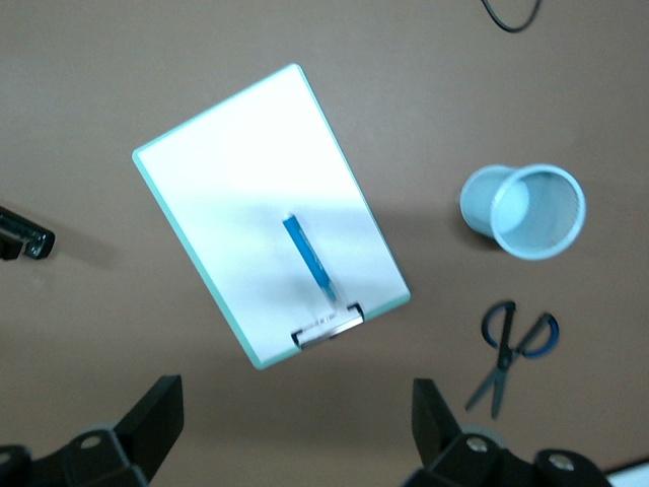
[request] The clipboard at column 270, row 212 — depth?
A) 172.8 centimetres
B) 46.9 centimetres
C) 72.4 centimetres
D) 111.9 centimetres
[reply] B)
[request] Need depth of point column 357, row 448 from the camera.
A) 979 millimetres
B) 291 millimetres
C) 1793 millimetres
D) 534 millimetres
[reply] D)
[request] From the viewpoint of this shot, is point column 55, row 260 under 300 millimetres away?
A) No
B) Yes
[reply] A)
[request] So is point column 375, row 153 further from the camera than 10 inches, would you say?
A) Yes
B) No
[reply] A)
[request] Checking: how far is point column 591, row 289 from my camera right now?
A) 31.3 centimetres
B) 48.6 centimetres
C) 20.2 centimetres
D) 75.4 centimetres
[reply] B)
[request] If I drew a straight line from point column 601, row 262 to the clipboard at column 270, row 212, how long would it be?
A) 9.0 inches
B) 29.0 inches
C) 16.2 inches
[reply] C)
